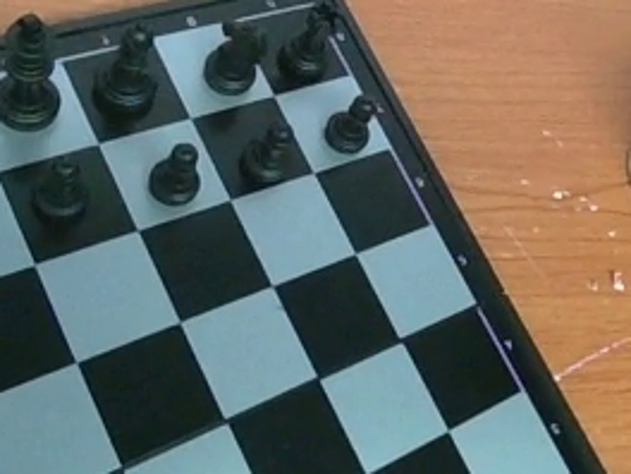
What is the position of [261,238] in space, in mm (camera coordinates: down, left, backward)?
(0, 17, -302)

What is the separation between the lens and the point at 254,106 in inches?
12.64

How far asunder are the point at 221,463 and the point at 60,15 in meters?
0.17

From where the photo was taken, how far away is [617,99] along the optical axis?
0.40 metres

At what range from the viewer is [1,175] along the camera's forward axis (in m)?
0.29

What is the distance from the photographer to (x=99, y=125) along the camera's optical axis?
11.87 inches

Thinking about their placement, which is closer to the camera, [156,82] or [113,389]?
[113,389]

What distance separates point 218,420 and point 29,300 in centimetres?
6.3

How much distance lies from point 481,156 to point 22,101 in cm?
17.0

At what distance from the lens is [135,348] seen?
10.89 inches

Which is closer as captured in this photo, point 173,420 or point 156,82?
point 173,420

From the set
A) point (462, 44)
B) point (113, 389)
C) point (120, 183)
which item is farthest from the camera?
point (462, 44)

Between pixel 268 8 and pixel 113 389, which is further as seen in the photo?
pixel 268 8

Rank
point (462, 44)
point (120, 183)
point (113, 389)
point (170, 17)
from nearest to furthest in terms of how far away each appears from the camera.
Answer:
point (113, 389) < point (120, 183) < point (170, 17) < point (462, 44)

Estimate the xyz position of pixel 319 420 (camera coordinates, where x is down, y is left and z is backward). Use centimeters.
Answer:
(5.5, -0.2, -28.4)

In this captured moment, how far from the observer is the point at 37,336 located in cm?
27.0

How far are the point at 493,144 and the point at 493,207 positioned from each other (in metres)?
0.03

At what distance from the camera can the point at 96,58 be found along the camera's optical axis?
312 mm

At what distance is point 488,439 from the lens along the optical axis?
297 mm

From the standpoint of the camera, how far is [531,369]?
1.028 feet

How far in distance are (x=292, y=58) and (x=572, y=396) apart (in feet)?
0.51

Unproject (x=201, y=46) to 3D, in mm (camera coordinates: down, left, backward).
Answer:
(-65, 38, -325)

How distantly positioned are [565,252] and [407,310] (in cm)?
8.4
